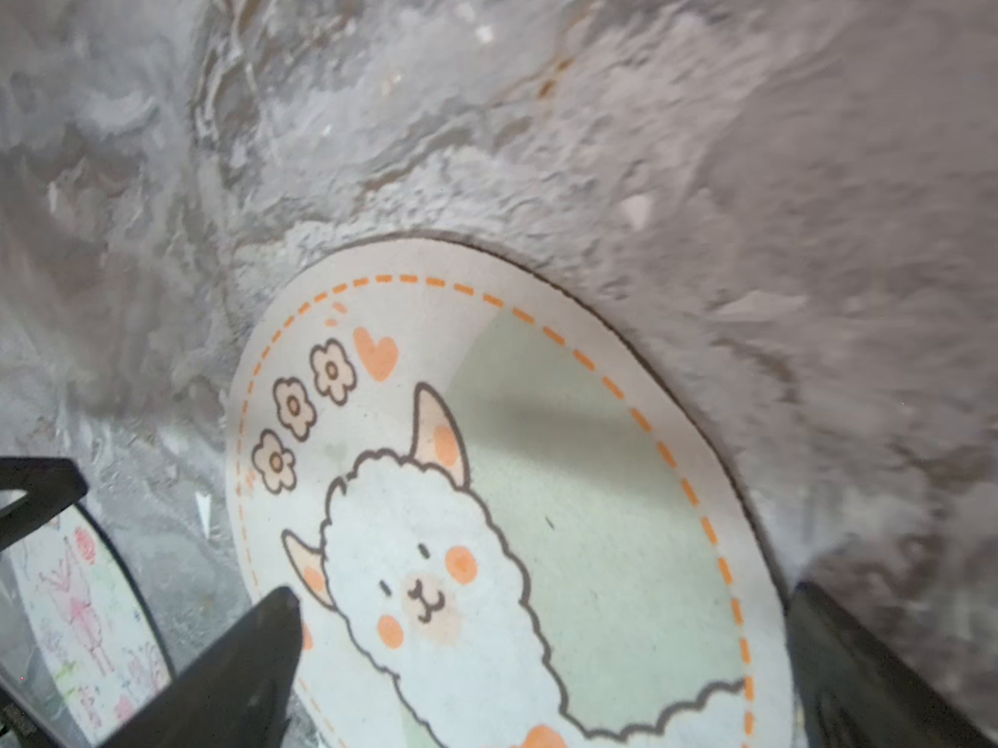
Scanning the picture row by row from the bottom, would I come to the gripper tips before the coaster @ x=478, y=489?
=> yes
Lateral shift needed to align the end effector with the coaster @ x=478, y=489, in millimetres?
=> left by 20 mm
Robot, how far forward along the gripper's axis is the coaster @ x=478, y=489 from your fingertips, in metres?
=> 0.036 m
